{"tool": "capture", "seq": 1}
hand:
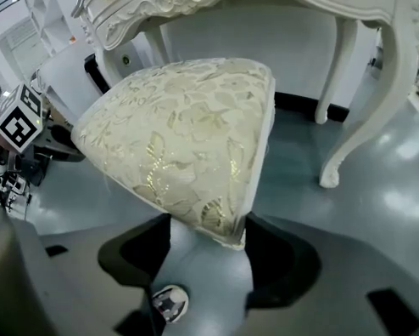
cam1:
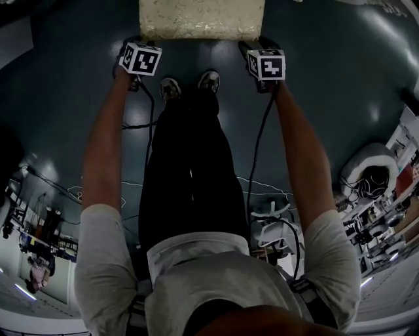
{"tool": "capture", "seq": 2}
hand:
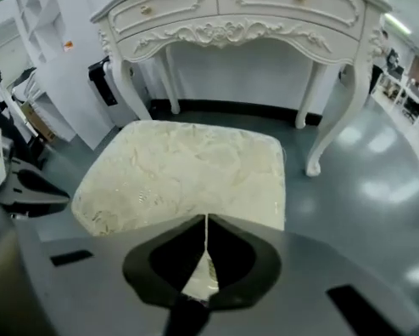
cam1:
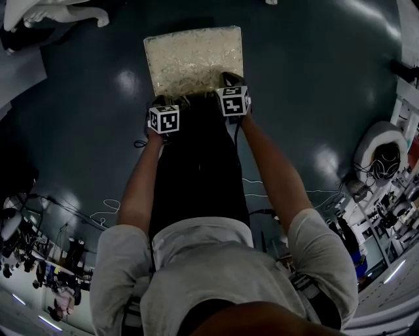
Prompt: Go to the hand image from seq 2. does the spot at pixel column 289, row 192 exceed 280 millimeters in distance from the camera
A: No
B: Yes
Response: B

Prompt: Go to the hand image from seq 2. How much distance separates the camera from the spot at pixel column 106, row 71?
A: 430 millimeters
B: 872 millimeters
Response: A

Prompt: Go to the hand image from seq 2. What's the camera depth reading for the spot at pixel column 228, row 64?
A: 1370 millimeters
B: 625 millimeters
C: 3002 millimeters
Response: B

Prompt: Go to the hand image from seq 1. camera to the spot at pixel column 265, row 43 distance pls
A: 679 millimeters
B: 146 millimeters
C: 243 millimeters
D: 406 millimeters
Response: D

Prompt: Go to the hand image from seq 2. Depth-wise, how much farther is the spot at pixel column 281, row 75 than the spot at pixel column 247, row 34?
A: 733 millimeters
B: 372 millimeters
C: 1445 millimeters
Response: B

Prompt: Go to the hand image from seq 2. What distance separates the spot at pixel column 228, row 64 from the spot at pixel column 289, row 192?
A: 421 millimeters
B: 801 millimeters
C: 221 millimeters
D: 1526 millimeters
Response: B

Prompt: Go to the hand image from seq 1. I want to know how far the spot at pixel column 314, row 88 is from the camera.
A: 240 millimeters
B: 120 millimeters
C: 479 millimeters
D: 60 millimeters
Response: C

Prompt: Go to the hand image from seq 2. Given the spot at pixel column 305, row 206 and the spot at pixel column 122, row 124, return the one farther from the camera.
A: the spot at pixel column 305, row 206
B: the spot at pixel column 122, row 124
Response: B

